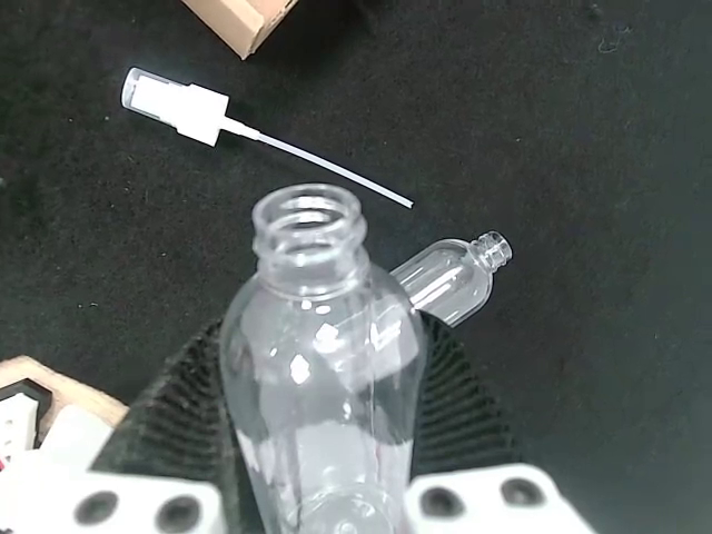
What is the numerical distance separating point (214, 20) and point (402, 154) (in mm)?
108

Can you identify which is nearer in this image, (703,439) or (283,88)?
(283,88)

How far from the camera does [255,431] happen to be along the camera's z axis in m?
0.105

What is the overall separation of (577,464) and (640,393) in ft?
0.204

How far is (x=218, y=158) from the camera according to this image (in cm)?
24.0

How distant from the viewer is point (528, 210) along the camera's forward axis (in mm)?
290

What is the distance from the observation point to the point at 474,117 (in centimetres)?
27.2

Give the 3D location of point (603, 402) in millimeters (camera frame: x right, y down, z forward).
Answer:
(163, 90, 325)

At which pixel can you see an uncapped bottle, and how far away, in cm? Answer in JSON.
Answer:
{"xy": [450, 278], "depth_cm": 25.7}

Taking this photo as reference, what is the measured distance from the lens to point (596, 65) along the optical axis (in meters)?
0.288

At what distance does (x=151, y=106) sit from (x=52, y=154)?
0.162 ft

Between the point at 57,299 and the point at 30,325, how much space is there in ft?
0.054

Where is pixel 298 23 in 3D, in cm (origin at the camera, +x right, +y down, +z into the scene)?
(-2.4, -11.3, 24.0)

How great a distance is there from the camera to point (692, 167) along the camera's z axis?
12.45 inches

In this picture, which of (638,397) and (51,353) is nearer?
(51,353)

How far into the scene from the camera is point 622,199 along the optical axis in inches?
12.03

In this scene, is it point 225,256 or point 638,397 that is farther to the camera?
point 638,397

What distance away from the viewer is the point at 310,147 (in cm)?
25.1
